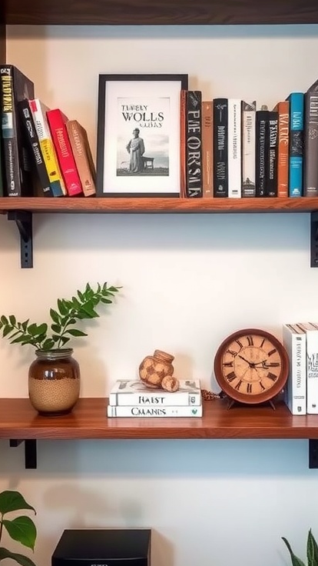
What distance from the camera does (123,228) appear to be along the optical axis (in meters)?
1.73

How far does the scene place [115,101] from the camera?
160cm

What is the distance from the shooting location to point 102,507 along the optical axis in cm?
180

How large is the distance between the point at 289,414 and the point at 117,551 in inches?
22.1

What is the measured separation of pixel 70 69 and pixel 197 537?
1365 mm

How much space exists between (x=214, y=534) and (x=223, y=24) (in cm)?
143

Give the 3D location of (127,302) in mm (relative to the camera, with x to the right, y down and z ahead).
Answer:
(-88, 54, 1746)

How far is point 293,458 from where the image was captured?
1.77 m

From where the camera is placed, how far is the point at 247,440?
177 centimetres

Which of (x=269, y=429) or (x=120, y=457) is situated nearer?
(x=269, y=429)

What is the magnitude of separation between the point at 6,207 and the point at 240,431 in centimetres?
78

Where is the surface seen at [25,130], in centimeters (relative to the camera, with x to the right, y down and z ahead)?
(-33, -37, 150)

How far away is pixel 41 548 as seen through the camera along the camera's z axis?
71.3 inches

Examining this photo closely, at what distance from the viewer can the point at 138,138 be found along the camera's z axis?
1569 millimetres

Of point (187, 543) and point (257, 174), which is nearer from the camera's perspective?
point (257, 174)

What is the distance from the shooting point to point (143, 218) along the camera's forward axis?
1724 millimetres

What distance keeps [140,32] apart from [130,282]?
0.69 meters

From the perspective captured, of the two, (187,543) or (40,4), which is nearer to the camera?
(40,4)

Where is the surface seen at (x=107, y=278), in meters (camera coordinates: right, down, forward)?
(-0.14, -0.01, 1.74)

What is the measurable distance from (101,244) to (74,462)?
63cm

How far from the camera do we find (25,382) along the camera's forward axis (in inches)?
70.1
